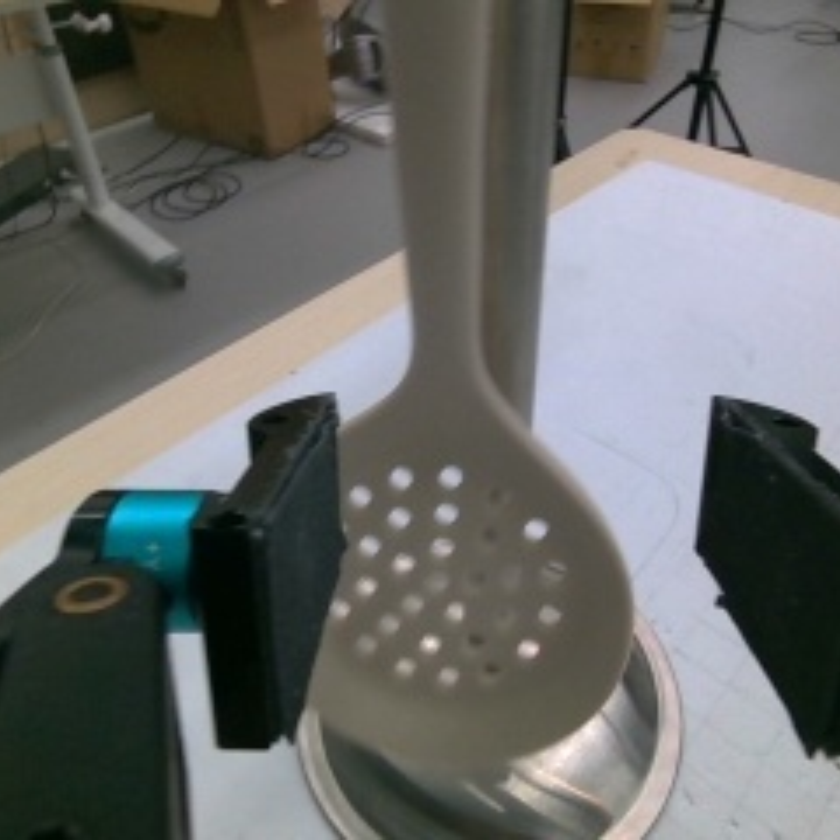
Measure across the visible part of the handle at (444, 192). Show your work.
True span ≈ 1.5 cm
Endpoints: (400, 192), (481, 192)
Span in the image = 481 − 400 = 81 px
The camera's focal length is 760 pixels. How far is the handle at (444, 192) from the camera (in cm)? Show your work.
Distance = focal length × true span ÷ span in the image = 760 × 1.5 ÷ 81 = 14.1 cm
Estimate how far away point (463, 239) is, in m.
0.149
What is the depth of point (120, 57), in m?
2.335
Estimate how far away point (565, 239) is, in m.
0.563
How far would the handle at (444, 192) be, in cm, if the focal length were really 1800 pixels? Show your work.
Distance = focal length × true span ÷ span in the image = 1800 × 1.5 ÷ 81 = 33.3 cm
